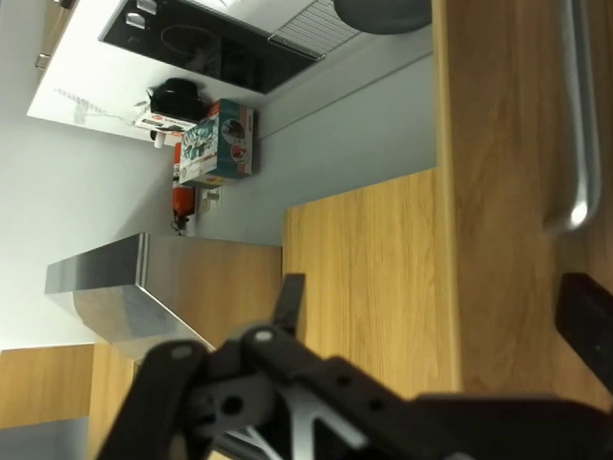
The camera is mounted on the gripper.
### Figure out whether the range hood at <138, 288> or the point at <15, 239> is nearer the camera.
the range hood at <138, 288>

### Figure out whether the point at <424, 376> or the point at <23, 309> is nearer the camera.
the point at <424, 376>

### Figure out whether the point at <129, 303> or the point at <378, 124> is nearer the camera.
the point at <129, 303>

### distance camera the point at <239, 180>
approximately 1.75 m

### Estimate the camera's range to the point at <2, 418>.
approximately 1.79 m

